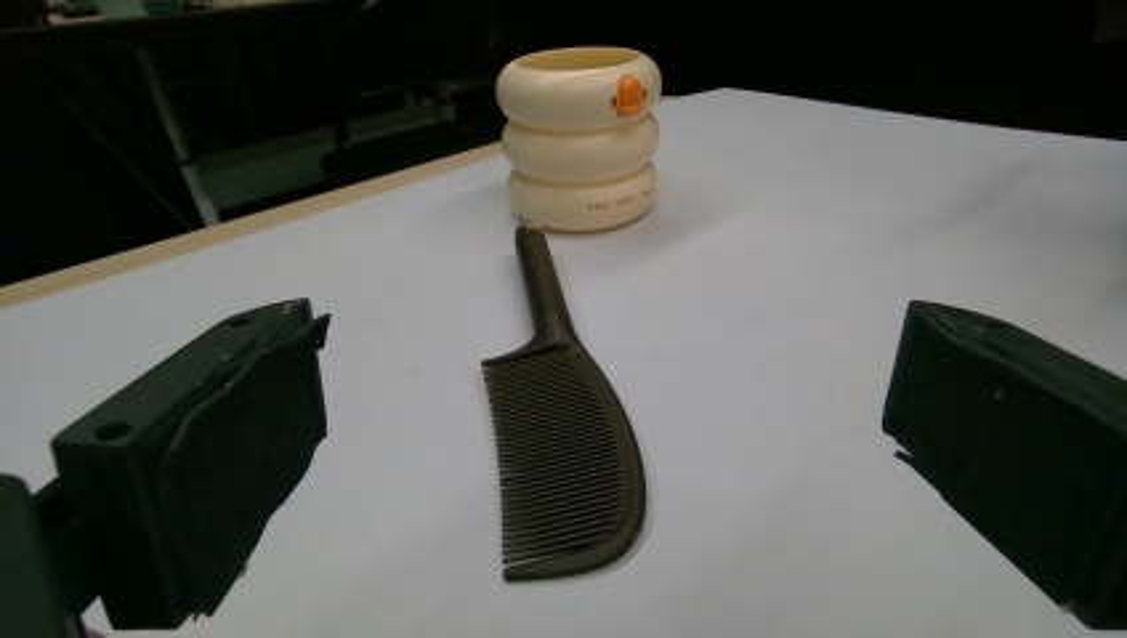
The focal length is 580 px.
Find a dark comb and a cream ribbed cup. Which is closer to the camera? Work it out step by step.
Dark comb: pixel (572, 479), depth ≈ 20.0 cm
Cream ribbed cup: pixel (578, 94), depth ≈ 32.5 cm
Depths: 20.0 < 32.5
Closer: dark comb
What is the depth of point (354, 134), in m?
1.498
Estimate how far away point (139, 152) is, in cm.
145.1
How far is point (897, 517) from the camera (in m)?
0.185
